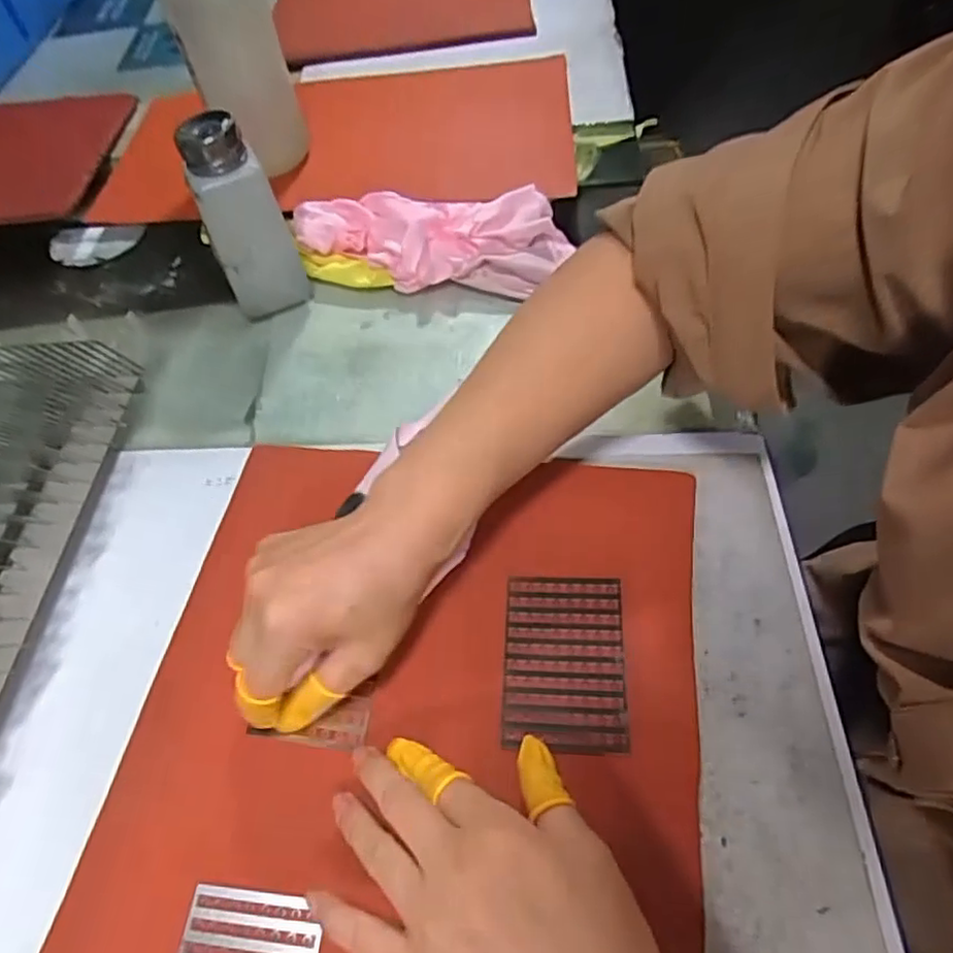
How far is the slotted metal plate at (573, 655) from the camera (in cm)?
31.7
